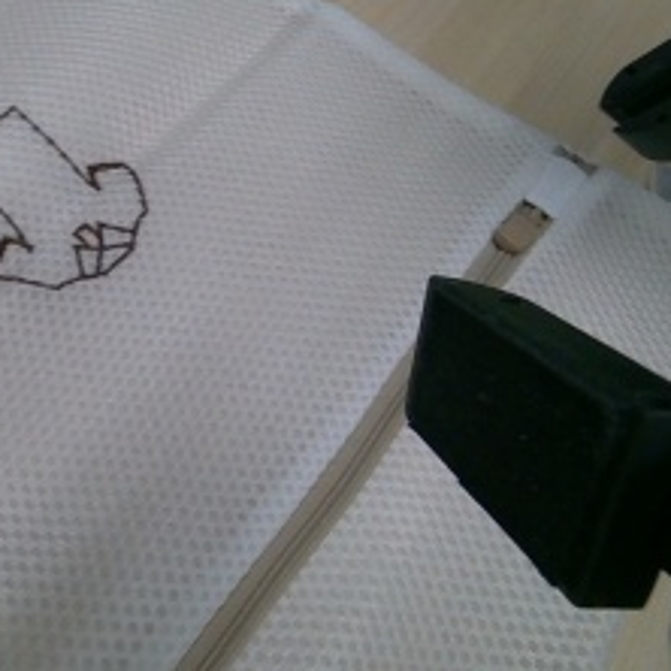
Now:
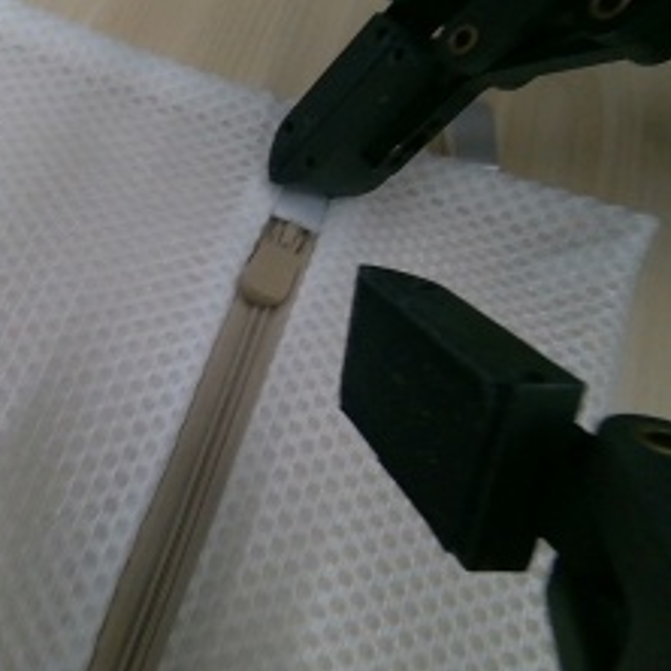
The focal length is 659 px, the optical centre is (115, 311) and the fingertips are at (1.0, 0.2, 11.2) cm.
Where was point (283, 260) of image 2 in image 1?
[527, 227]
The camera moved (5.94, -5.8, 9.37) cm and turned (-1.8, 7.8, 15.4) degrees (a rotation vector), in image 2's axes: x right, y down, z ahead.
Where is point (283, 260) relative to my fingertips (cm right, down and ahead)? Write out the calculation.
Match in image 1: (527, 227)
Lens distortion: small
Without the rotation = (527, 227) rotated by (1.8, -7.8, -15.4) degrees = (378, 124)
Parallax in y = 124 - 260 = -136 px
Pixels from centre = 124 - 311 = -187 px
Depth = (focal length × move down - pixels from centre × move ahead) / parallax = (659 × (-5.8) - (-187) × 9.37) / (-136) = (-3822.2 - (-1752.19)) / (-136) = -2070.01 / (-136) = 15.2 cm
Right of the camera = (x - centre x) × depth / focal length = (283 - 115) × 15.2 / 659 = 3.9 cm
Down from the camera = (y - centre y) × depth / focal length = (260 - 311) × 15.2 / 659 = -1.2 cm
Offset = (right, down, depth) - fingertips = (3.9, -1.2, 15.2) - (1.0, 0.2, 11.2) = (2.9, -1.4, 4.0) cm
Would closing now pinch that exact spot? no
